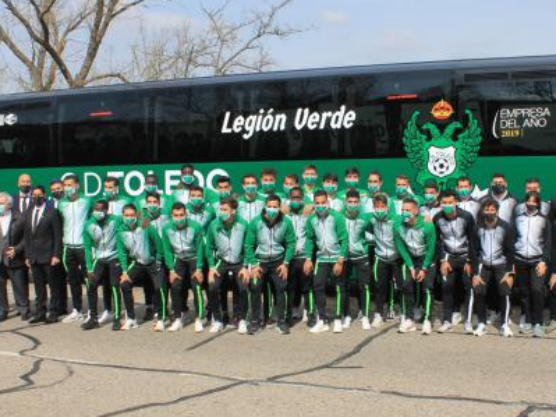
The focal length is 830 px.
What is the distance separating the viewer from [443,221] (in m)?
9.48

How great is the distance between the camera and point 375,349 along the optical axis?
27.5 feet

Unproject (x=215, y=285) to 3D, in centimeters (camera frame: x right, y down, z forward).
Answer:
(-74, 90, 978)

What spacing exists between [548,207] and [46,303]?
6.48 m

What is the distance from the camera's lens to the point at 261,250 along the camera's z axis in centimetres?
969

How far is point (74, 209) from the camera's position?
34.9 feet

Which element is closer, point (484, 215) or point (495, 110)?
point (484, 215)

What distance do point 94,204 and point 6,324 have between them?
6.12ft

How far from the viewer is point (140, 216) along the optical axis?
10.2m

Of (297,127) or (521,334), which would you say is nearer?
(521,334)

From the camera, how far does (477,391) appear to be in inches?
255

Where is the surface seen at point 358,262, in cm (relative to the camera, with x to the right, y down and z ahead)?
(96, 64, 971)

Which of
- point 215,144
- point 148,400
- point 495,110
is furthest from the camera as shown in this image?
point 215,144

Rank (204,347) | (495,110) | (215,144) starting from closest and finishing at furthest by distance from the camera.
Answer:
1. (204,347)
2. (495,110)
3. (215,144)

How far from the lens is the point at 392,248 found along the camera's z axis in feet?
31.4

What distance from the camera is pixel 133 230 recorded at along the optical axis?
10167mm

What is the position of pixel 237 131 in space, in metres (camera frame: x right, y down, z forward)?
(-0.61, -1.16, 12.61)

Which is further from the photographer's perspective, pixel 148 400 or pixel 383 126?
pixel 383 126

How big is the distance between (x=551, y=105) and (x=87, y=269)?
6245mm

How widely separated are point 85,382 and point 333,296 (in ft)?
19.3

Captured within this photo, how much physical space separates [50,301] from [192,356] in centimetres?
323

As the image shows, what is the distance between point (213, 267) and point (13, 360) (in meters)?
2.50

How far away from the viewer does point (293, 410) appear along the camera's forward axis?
606cm
